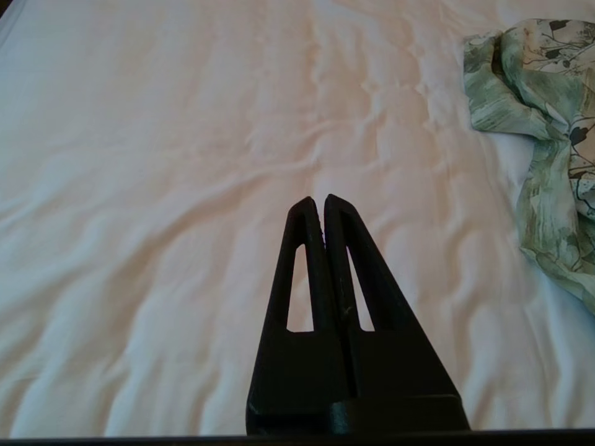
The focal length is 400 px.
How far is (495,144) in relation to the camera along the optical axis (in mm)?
439

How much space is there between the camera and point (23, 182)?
34.7cm

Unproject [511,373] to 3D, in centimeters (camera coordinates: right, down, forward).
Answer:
(15.7, 11.1, 29.8)

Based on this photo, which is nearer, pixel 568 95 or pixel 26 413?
pixel 26 413

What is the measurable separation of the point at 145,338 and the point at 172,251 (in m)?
0.073

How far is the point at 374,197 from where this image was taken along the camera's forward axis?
1.241 feet

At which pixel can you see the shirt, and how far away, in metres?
(588, 155), 0.375 metres

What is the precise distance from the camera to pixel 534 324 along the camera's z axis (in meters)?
0.323

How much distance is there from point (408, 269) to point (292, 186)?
5.06 inches

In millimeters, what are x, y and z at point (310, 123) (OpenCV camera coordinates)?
(14, -107, 432)

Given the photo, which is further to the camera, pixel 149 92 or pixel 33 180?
pixel 149 92

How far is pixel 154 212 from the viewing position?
34.4cm

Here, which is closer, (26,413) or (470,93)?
(26,413)

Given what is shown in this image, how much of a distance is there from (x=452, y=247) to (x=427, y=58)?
0.957ft

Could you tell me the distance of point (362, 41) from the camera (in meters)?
0.532

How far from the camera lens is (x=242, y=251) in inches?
13.11

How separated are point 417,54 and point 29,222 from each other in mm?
482

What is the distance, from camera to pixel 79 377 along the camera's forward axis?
268 millimetres
